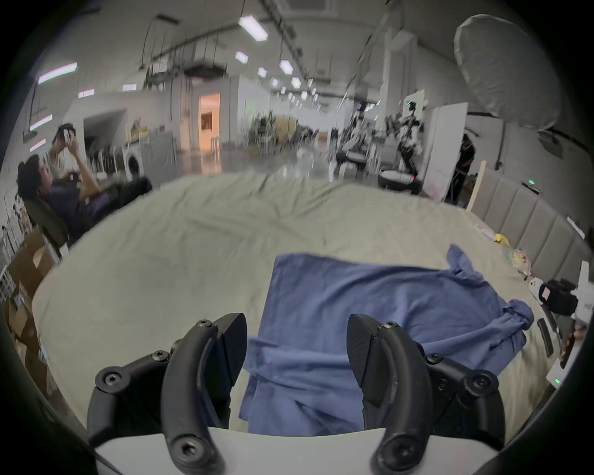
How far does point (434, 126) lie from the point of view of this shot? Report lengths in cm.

220.7

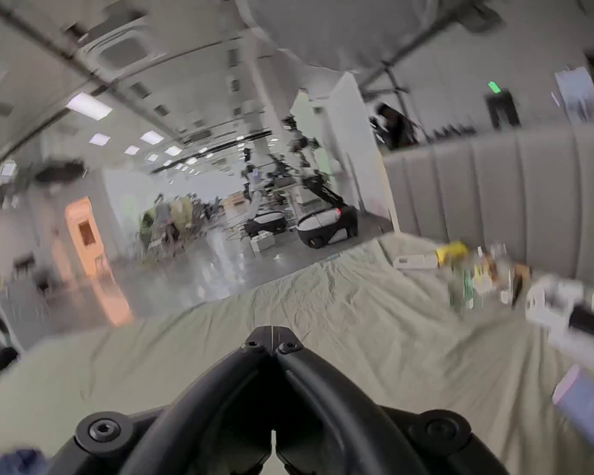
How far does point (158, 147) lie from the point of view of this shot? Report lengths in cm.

603.8

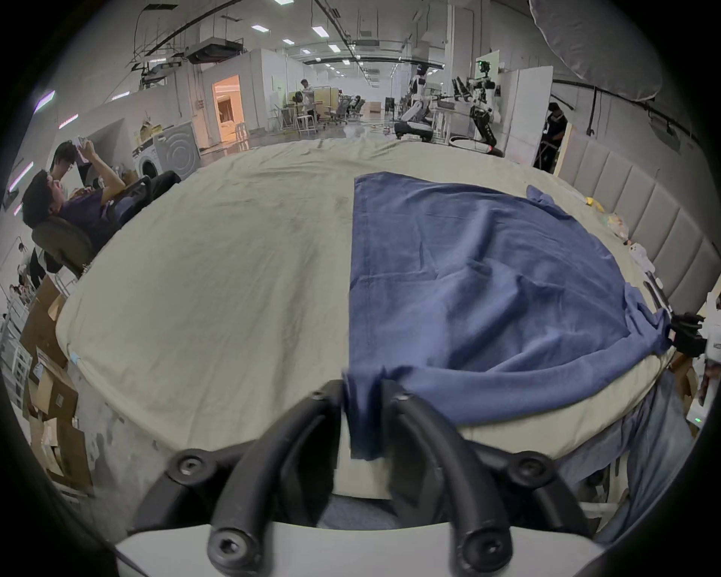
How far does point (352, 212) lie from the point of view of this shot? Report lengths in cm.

31.8

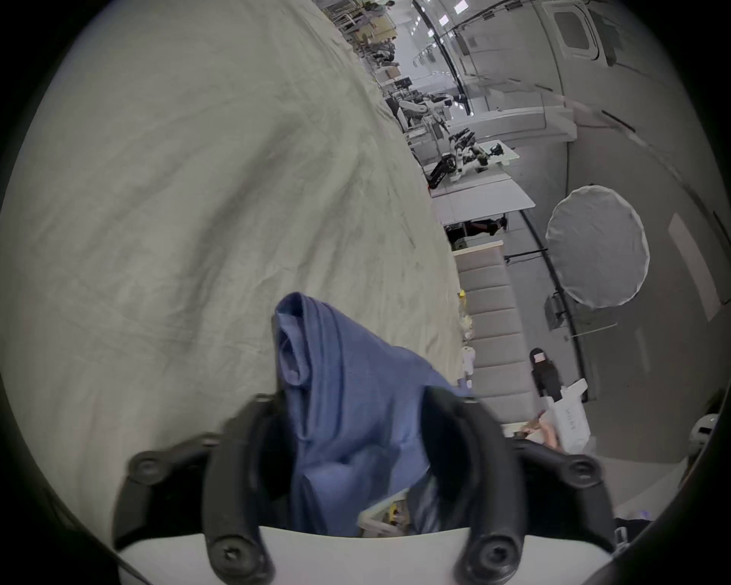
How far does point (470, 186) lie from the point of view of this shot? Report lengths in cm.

317.4

